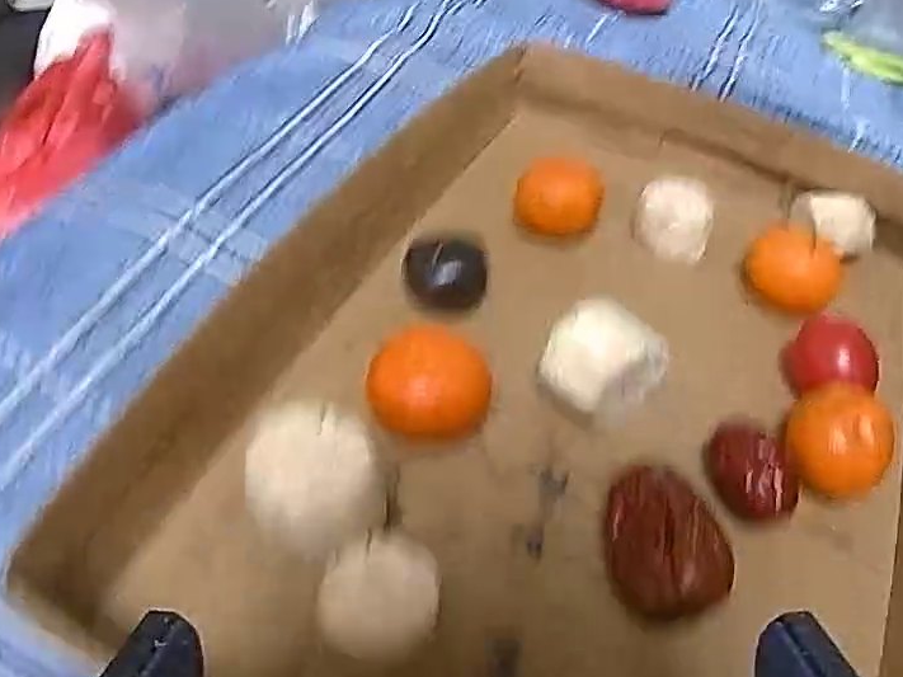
Would shifting the red tomato-like fruit seen at 833,353 a little to the right in the picture bring it closer to the wrinkled dark red date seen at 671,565 there?
=> no
Should a gripper that must stay clear of the wrinkled dark red date avoid moving right from the red tomato-like fruit seen at 833,353, as seen by the camera?
=> no
If the image is read out row by row starting from the top, is the red tomato-like fruit seen at 833,353 reached after the wrinkled dark red date?
=> no
